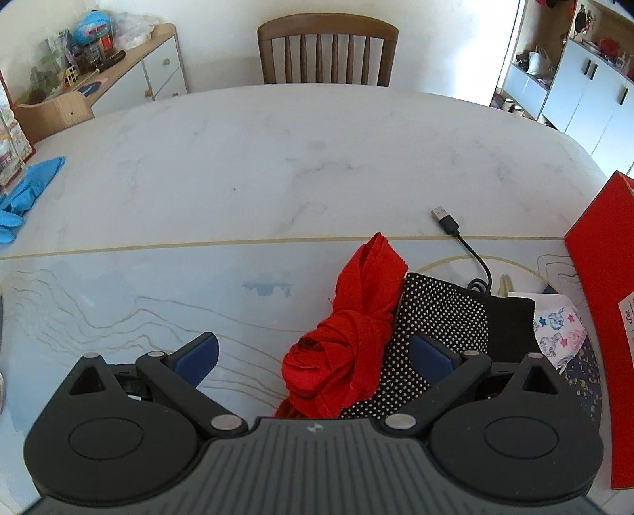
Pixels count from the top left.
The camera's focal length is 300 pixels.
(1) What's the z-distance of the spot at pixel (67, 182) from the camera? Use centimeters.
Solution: about 30.0 cm
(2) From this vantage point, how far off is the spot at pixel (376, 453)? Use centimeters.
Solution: about 5.0 cm
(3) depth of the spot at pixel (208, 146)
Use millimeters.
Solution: about 313 mm
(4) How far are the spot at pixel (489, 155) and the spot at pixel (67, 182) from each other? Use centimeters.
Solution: about 57.0 cm
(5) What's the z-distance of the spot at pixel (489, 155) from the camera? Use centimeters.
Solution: about 31.3 cm
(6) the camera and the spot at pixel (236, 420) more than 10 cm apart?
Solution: no
